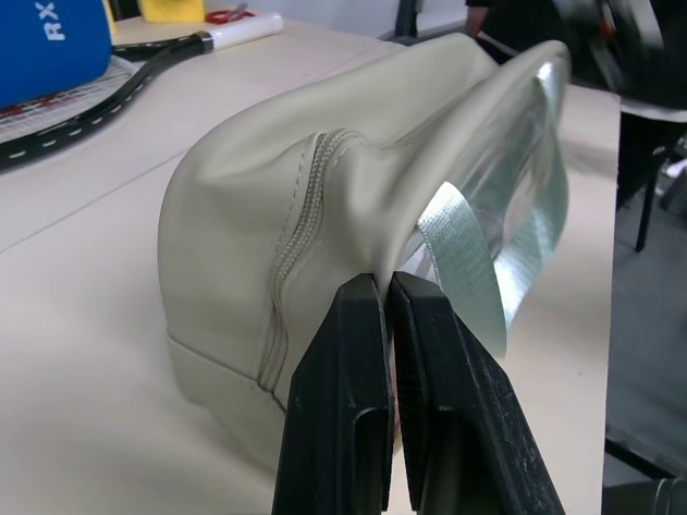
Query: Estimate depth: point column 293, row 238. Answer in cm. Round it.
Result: That's 12 centimeters.
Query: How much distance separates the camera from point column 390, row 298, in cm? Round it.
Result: It's about 9 centimeters away.
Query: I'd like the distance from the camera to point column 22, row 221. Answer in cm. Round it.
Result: Depth: 30 centimeters.
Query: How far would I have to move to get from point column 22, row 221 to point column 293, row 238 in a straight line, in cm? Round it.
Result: 29 centimeters
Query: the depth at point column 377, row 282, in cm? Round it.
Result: That's 10 centimeters.
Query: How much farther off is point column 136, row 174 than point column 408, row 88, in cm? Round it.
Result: My estimate is 18 centimeters.
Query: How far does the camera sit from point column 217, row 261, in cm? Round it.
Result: 13 centimeters.
